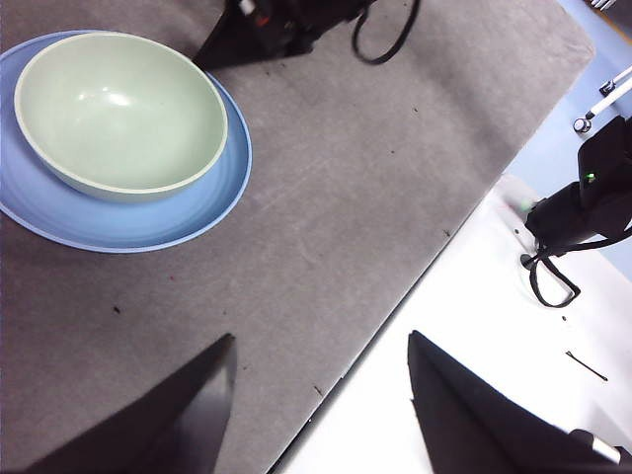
1. Compare the bowl with the blue plate: which one is closer to the camera? Answer in a sentence.
Of the bowl and the blue plate, the shallower in depth is the blue plate.
2. How broad is the bowl? Answer in a sentence.
The width across the bowl works out to 134 millimetres.
